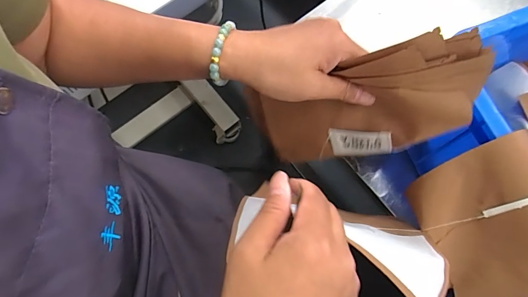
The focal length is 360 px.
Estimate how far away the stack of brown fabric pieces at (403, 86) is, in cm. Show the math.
Opposite edges: (263, 129), (493, 56)
Actual size: about 22.5 cm
Size in the image = sqrt((493 - 263)^2 + (129 - 56)^2) = 241 px
Distance from the camera = focal length * actual size / size in the image = 360 * 22.5 / 241 = 33.6 cm
